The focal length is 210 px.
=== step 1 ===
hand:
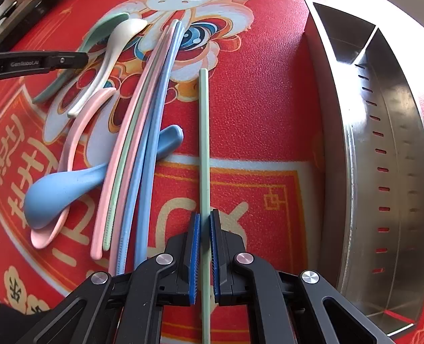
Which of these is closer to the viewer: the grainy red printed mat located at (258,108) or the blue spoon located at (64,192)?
blue spoon
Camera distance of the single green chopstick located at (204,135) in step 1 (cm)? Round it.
14
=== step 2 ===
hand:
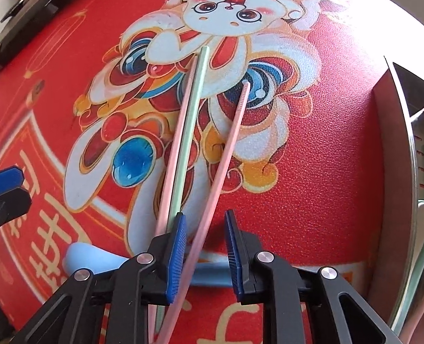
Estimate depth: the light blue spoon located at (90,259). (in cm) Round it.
12
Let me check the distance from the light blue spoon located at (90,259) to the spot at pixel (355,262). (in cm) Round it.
19
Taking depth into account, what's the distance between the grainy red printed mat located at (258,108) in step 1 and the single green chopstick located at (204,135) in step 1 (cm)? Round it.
5
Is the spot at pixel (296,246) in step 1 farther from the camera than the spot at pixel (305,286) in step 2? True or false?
true
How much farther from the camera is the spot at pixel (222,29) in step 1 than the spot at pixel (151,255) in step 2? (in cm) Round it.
10
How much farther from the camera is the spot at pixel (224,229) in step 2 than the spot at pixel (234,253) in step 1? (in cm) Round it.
4
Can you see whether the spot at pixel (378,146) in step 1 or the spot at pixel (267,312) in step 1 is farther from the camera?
spot at pixel (378,146) in step 1
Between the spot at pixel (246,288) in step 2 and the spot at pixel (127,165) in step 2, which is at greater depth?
spot at pixel (127,165) in step 2
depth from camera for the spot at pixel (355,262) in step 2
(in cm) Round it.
11
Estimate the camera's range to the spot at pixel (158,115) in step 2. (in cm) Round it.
15
